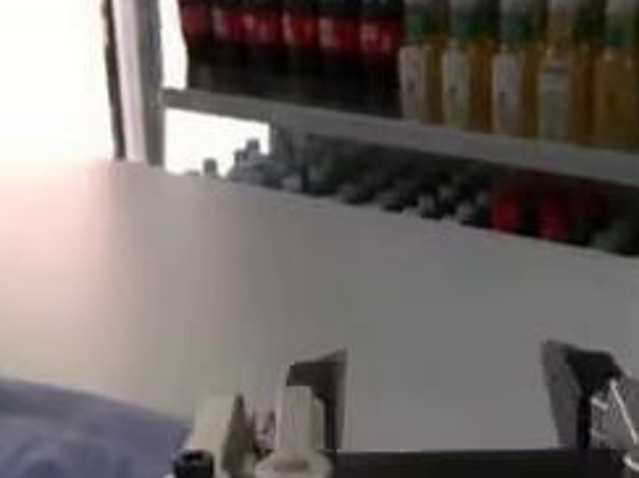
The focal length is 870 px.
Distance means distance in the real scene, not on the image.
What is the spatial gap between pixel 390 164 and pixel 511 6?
0.47 meters

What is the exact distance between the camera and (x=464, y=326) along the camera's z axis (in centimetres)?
53.8

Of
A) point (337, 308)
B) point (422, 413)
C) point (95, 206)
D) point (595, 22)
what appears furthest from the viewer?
point (595, 22)

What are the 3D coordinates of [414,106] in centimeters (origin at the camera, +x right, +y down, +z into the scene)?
(14.1, -19.5, 126.5)

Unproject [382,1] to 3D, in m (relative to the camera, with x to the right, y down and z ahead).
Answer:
(0.093, -0.346, 1.252)

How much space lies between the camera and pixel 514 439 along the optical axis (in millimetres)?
428

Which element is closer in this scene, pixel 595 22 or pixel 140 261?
pixel 140 261

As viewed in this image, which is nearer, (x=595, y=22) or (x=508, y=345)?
(x=508, y=345)

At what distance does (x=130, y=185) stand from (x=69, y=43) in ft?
6.48

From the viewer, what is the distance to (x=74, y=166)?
34.07 inches

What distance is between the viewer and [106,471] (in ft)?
1.37

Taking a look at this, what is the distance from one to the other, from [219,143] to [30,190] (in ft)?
5.20

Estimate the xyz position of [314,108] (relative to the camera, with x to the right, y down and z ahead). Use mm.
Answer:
(-5, -200, 1342)

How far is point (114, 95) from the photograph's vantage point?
1.49 m

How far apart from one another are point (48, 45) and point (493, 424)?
8.209 feet

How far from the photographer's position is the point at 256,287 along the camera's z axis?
60.2 centimetres

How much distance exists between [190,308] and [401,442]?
19.6 centimetres

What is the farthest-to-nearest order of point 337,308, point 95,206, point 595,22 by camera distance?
point 595,22 > point 95,206 > point 337,308

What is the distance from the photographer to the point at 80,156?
2.926ft

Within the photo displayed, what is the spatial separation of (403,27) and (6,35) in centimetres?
189.2

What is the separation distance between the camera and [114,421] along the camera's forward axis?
17.59 inches

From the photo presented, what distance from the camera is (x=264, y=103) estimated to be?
4.562 ft

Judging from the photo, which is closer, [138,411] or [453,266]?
[138,411]
